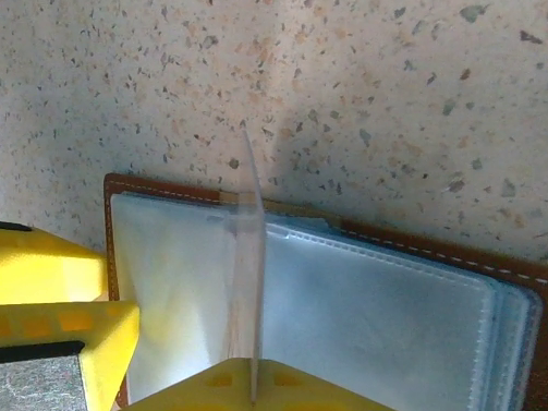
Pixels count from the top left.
* **excess range of point <45, 274> relative to point <357, 263>:** 5.8 centimetres.
